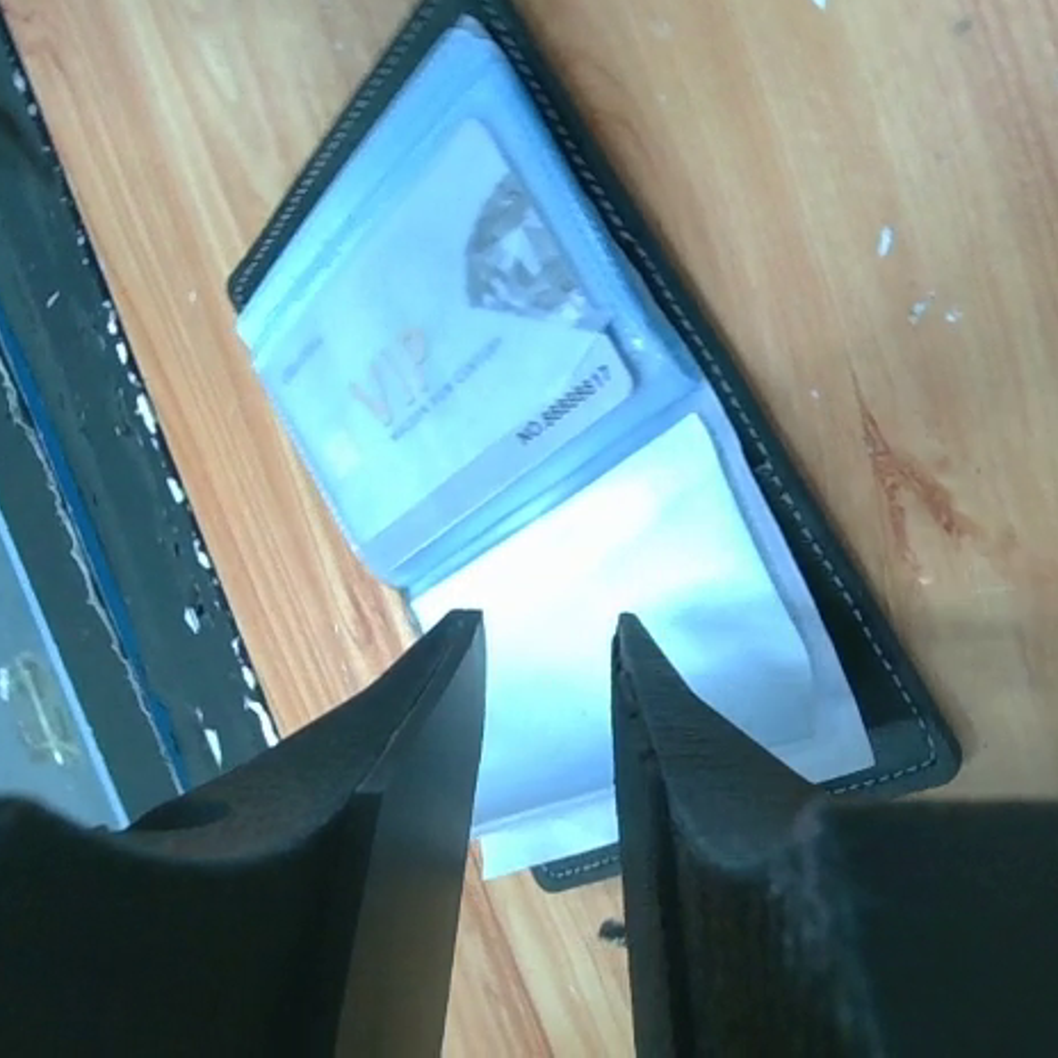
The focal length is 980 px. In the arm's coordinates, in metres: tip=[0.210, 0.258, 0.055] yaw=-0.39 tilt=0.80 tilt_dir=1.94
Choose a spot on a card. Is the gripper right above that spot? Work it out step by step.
Card: pixel (443, 368)
Spot straight below the gripper: (646, 572)
Error right in the image ≈ -0.043 m
Error up in the image ≈ 0.032 m
Image right, in the arm's axes = (cos(yaw), sin(yaw)) = (cos(-0.39), sin(-0.39)) = (0.925, -0.380)
Image up, in the arm's axes = (-sin(yaw), cos(yaw)) = (0.380, 0.925)
Move = error right · image right + error up · image up = -0.043 · (0.925, -0.380) + 0.032 · (0.380, 0.925) = (-0.028, 0.046) m
New position = tip + move = (0.210, 0.258) + (-0.028, 0.046) = (0.182, 0.304) m
Length of the move = √((-0.028)² + 0.046²) = 0.054 m
Lined up (within 0.02 m)? 0.054 ≥ 0.02, so no
